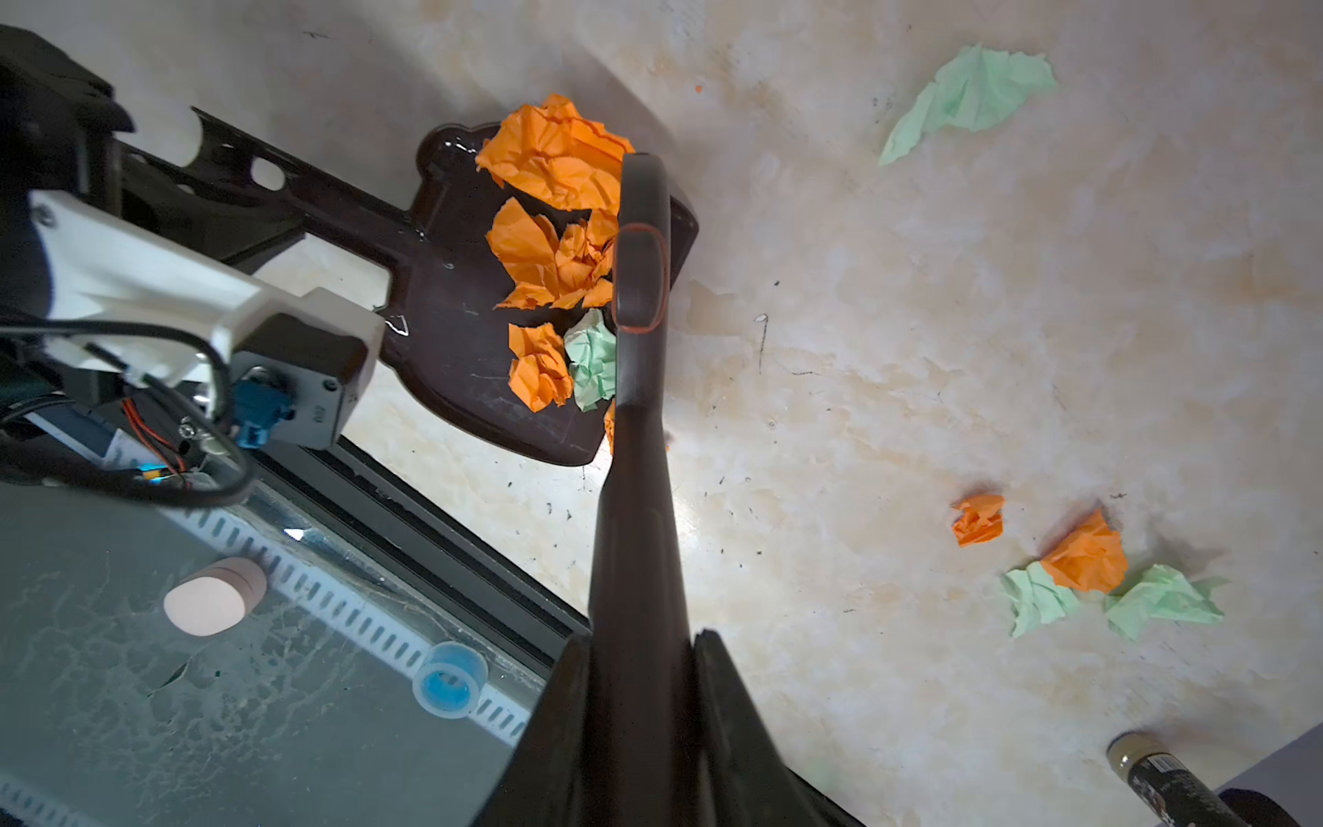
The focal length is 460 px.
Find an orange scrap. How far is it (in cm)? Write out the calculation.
Position in the image: (539, 374)
Edge pixels: (510, 369), (566, 366)
Apparent span = sqrt((566 - 510)^2 + (369 - 366)^2) = 56 px
True span: about 3.2 cm
Depth = focal length * true span / apparent span = 460 * 3.2 / 56 = 26.3 cm
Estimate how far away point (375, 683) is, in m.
0.364
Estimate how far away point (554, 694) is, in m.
0.075
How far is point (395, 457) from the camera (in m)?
0.316
